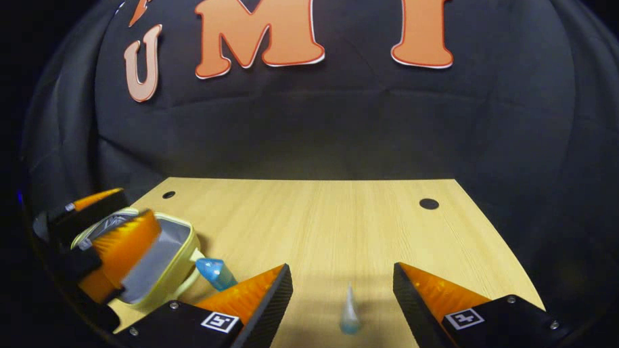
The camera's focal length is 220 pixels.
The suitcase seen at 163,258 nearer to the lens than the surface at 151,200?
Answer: yes
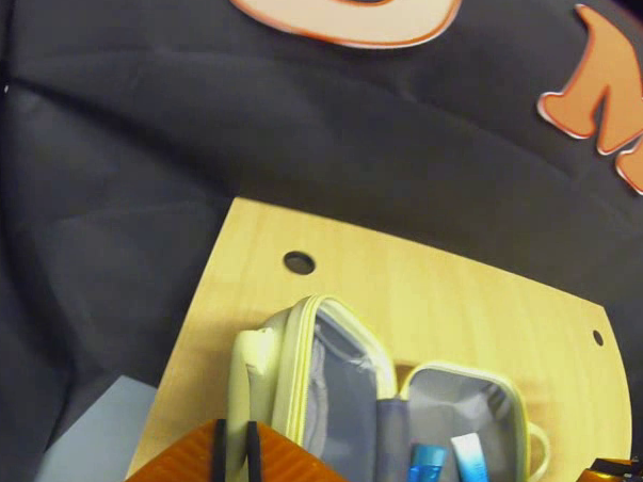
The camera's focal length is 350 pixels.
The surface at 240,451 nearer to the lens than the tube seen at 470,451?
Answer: yes
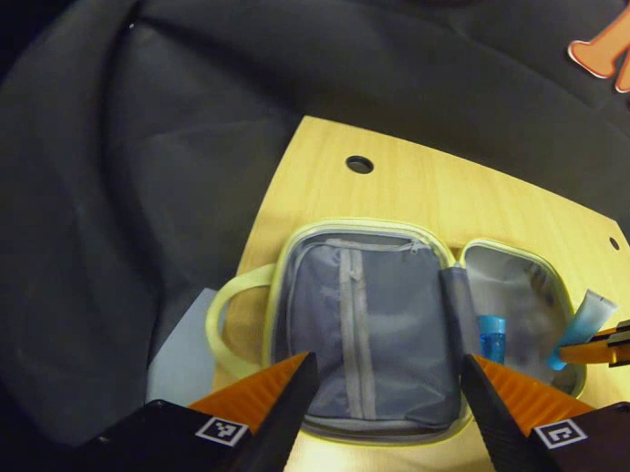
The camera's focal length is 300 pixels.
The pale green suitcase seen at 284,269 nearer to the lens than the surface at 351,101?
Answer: yes
